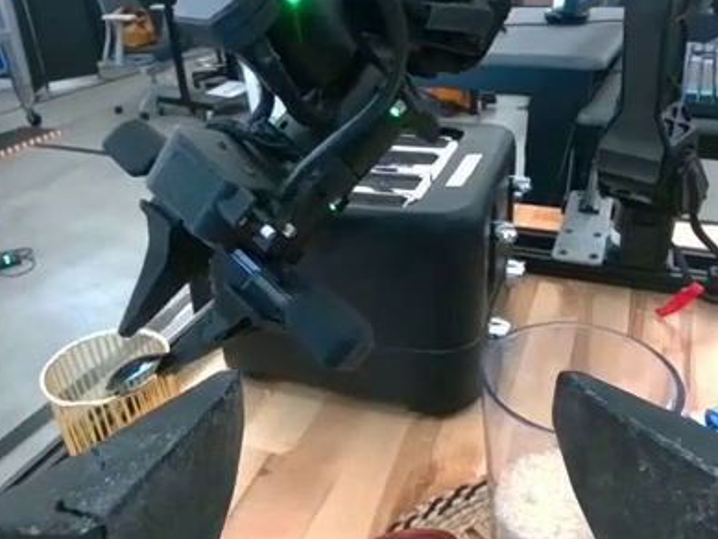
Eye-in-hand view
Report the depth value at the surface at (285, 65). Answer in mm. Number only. 285
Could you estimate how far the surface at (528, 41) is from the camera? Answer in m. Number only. 1.058
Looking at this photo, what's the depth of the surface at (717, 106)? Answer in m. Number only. 0.890
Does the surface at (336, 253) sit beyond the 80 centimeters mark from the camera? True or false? False.
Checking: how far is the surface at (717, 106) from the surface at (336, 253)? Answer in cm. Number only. 75.2
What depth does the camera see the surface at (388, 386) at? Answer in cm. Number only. 45.6
